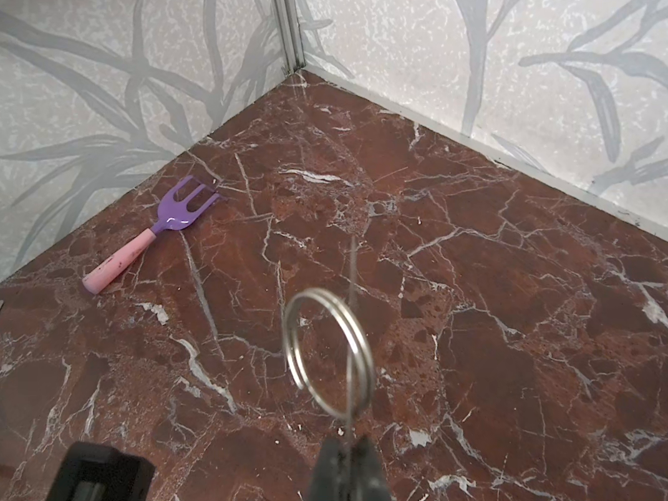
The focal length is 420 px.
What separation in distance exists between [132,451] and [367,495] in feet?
1.514

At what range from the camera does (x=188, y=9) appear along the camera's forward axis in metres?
0.660

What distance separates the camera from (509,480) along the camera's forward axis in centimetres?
40.0

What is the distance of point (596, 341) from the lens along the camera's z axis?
0.458 metres

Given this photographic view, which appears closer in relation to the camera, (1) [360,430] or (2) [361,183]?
(1) [360,430]

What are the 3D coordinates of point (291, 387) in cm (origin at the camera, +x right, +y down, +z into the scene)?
(-4.6, 13.8, 47.2)

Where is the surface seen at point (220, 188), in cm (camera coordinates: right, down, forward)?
(-17.5, -9.1, 65.2)

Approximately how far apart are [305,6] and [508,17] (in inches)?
15.45

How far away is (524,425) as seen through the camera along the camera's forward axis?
42.3 cm

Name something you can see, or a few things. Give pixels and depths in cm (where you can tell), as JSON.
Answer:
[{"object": "silver wire split keyring", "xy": [327, 351]}, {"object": "red marble floor", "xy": [602, 357], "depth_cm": 44.8}]

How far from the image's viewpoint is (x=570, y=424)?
0.419m

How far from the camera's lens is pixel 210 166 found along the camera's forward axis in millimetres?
684

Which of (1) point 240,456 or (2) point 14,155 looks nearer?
(1) point 240,456

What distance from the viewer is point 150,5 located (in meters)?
0.618

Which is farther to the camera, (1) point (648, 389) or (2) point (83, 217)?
(2) point (83, 217)

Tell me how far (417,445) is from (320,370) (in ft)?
0.403

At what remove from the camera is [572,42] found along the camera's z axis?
482mm

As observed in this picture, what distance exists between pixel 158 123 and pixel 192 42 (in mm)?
142
